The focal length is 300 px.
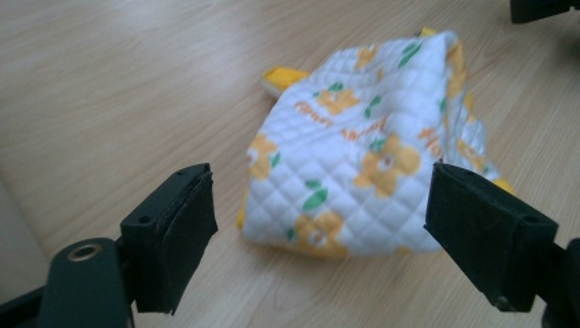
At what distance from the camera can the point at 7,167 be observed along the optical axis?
0.684 ft

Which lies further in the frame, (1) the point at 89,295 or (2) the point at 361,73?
(2) the point at 361,73

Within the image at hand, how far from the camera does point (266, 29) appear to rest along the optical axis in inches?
12.41

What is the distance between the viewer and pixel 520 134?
238mm

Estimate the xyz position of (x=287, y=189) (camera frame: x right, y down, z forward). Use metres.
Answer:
(-0.001, 0.012, 0.147)

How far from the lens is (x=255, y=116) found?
9.51 inches

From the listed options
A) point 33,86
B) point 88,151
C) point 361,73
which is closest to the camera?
point 361,73

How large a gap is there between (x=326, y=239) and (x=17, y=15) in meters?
0.410

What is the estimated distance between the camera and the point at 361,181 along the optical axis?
0.141 meters

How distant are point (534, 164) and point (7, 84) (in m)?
0.437

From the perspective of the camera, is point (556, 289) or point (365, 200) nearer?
point (556, 289)

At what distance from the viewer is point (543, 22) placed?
33.5 centimetres

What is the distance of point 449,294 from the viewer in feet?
0.548

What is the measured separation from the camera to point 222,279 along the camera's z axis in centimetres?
16.9

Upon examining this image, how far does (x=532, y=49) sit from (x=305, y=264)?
32.7 cm

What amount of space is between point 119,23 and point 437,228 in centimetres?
36.3

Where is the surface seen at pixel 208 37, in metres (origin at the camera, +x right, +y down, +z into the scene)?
(-0.084, -0.130, 0.304)

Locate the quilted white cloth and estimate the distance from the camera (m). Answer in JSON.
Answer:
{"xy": [363, 157], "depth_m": 0.145}
